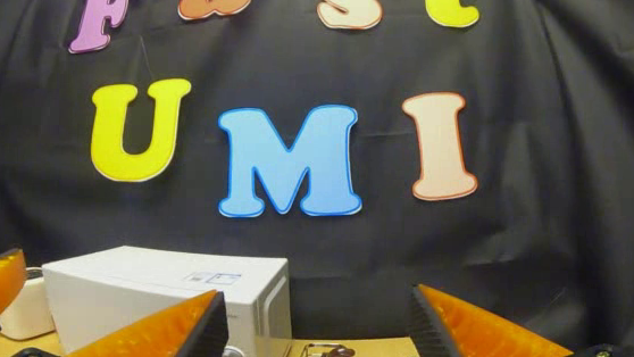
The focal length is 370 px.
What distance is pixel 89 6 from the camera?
3.141ft

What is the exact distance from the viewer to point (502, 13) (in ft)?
2.890

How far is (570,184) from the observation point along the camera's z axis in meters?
0.765

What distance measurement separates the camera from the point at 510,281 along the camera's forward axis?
78.4cm

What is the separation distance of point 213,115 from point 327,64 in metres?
0.338

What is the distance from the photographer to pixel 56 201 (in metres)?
0.891

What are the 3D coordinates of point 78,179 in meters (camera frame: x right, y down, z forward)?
(-0.689, 0.020, 0.897)

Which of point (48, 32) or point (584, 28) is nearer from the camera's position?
point (584, 28)

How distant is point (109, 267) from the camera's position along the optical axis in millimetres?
585

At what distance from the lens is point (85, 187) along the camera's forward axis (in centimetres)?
89.5

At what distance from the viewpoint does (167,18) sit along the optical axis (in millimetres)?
949

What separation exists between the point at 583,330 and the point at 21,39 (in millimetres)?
2107

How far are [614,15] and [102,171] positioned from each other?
1.417m

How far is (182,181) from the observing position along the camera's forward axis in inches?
35.17

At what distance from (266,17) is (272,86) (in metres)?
0.249

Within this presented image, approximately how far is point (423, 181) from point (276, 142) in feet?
1.234

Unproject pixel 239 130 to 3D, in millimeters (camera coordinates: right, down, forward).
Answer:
(-198, -137, 901)

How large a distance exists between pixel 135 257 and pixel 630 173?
110.3 cm

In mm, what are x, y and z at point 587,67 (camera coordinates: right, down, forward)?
(698, -299, 702)

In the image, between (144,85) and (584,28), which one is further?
(144,85)
